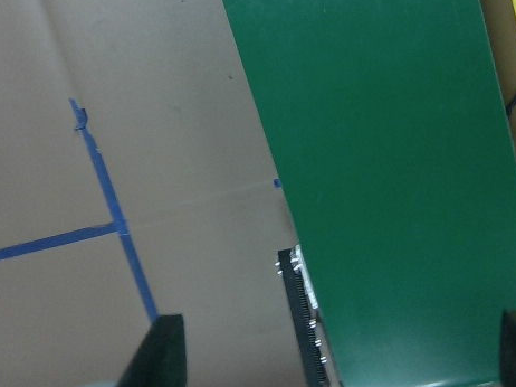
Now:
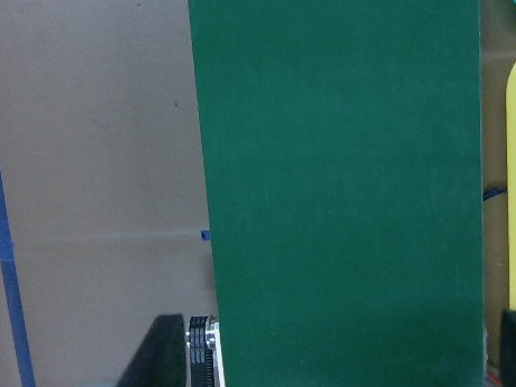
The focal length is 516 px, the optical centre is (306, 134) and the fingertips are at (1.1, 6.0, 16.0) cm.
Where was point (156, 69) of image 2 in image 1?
[208, 52]
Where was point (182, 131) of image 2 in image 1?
[239, 99]
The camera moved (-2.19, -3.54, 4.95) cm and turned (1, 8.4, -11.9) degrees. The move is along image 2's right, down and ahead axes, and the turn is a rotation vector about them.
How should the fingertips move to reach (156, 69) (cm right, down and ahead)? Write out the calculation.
Same point in image 1: (208, 52)
Lens distortion: small
Corrected for the turn = (208, 52) rotated by (-1, -8.4, 11.9) degrees = (147, 31)
Shift in y = 31 - 69 = -38 px
Pixels from centre = 31 - 134 = -103 px
Depth = (focal length × move down - pixels from centre × move ahead) / shift = (516 × (-3.54) - (-103) × 4.95) / (-38) = (-1826.64 - (-509.85)) / (-38) = -1316.79 / (-38) = 34.7 cm
Right of the camera = (x - centre x) × depth / focal length = (156 - 306) × 34.7 / 516 = -10.1 cm
Down from the camera = (y - centre y) × depth / focal length = (69 - 134) × 34.7 / 516 = -4.4 cm
From the fingertips = (right, down, depth) - fingertips = (-10.1, -4.4, 34.7) - (1.1, 6.0, 16.0) = (-11.2, -10.4, 18.7) cm
Would closing now pinch that exact spot? no
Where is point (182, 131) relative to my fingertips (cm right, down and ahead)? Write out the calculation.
Same point in image 1: (239, 99)
Lens distortion: small
Corrected for the turn = (239, 99) rotated by (-1, -8.4, 11.9) degrees = (169, 86)
Shift in y = 86 - 131 = -45 px
Pixels from centre = 86 - 134 = -48 px
Depth = (focal length × move down - pixels from centre × move ahead) / shift = (516 × (-3.54) - (-48) × 4.95) / (-45) = (-1826.64 - (-237.6)) / (-45) = -1589.04 / (-45) = 35.3 cm
Right of the camera = (x - centre x) × depth / focal length = (182 - 306) × 35.3 / 516 = -8.5 cm
Down from the camera = (y - centre y) × depth / focal length = (131 - 134) × 35.3 / 516 = -0.2 cm
From the fingertips = (right, down, depth) - fingertips = (-8.5, -0.2, 35.3) - (1.1, 6.0, 16.0) = (-9.6, -6.2, 19.3) cm
Would closing now pinch that exact spot? no
